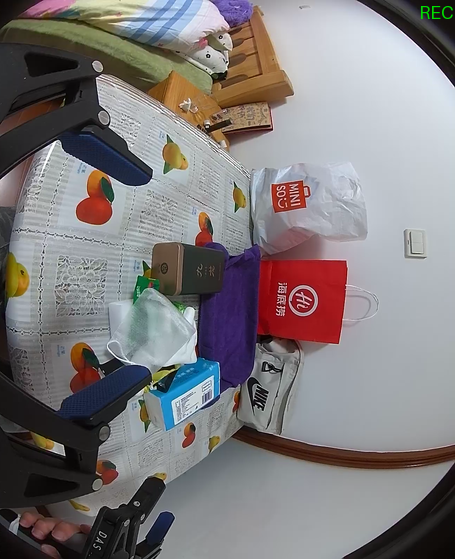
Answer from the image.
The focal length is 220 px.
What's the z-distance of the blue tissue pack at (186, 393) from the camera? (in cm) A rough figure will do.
34 cm
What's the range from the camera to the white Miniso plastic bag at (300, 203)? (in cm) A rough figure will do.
48 cm
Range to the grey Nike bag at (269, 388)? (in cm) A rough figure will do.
58 cm
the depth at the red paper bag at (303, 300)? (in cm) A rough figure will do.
56 cm
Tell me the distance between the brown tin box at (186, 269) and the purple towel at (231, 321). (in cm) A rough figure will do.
28 cm
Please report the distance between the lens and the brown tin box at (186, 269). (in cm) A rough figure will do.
33 cm
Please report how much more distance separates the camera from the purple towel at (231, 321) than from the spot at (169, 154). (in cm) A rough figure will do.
20 cm
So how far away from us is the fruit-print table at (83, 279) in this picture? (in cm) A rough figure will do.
25 cm
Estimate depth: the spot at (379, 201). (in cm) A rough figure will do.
51 cm
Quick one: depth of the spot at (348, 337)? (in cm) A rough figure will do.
58 cm
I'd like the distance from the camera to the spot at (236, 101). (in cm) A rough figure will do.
72 cm
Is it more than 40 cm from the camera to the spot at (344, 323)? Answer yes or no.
yes
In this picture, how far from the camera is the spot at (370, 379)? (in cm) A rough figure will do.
51 cm
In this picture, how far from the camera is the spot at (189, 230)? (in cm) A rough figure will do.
41 cm
